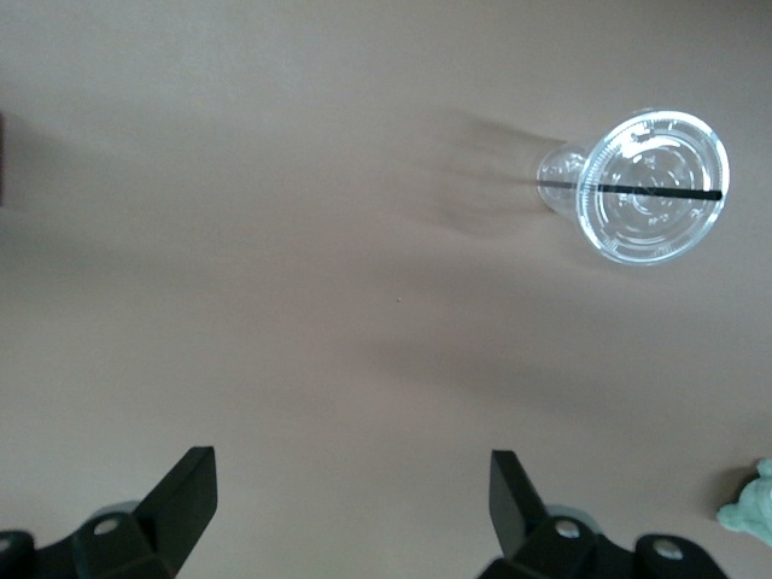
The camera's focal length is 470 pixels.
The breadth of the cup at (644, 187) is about 10.2 cm.
